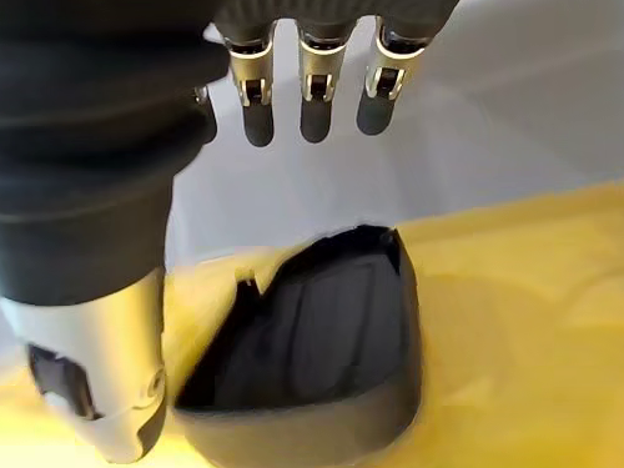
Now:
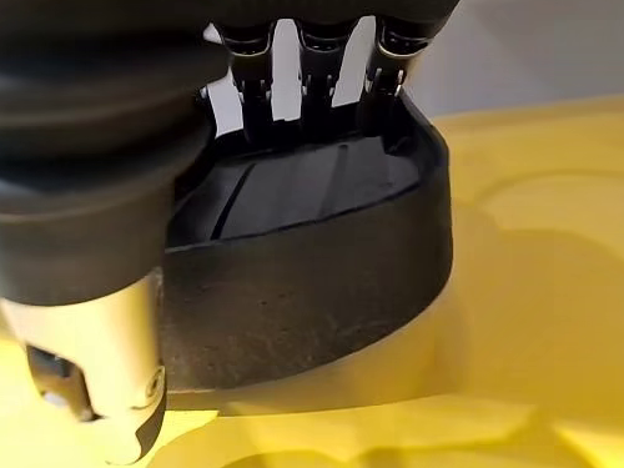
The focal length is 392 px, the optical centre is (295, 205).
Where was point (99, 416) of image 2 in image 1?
on the gripper
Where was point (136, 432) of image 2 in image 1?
on the gripper
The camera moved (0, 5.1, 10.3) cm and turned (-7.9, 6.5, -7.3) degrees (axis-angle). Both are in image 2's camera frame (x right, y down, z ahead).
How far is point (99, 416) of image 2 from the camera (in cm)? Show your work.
In image 1: it moves with the camera, so can't triangulate
Depth by eye ~ 8.4 cm
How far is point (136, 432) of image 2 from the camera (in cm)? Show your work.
In image 1: it moves with the camera, so can't triangulate
Depth by eye ~ 8.8 cm
